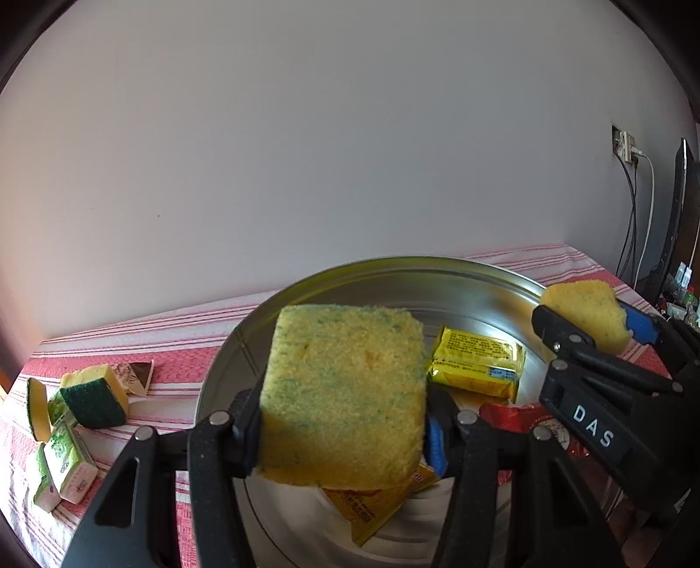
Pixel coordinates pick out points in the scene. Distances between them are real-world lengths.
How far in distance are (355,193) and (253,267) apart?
0.162 m

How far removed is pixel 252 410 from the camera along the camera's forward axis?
0.079m

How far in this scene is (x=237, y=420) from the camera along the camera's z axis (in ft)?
0.242

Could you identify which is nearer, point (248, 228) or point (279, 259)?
point (248, 228)

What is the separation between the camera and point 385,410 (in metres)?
0.079

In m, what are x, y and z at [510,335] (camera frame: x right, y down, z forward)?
(0.160, 0.036, 0.218)

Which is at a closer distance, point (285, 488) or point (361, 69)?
point (285, 488)

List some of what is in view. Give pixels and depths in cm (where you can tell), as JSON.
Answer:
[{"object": "orange packet", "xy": [376, 506], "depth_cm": 10.6}, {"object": "yellow sponge", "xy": [345, 393], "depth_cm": 8.3}, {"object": "striped cloth", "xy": [183, 350], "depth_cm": 26.3}, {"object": "metal pan", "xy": [394, 271], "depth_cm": 24.7}, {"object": "red packet", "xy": [525, 420], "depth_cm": 12.3}, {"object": "green-backed sponge", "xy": [94, 394]}]

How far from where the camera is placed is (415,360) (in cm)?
8.9

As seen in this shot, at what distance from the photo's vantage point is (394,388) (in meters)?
0.084

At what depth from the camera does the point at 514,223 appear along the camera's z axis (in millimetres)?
364

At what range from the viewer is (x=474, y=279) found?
8.96 inches

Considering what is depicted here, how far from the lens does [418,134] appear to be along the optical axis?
27.7 centimetres

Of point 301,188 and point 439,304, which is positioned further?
point 301,188

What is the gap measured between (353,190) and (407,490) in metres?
0.304

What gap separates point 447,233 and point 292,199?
22.0 cm

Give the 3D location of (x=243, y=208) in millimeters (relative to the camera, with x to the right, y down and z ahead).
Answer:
(-119, -109, 296)

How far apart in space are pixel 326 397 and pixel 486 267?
0.651ft
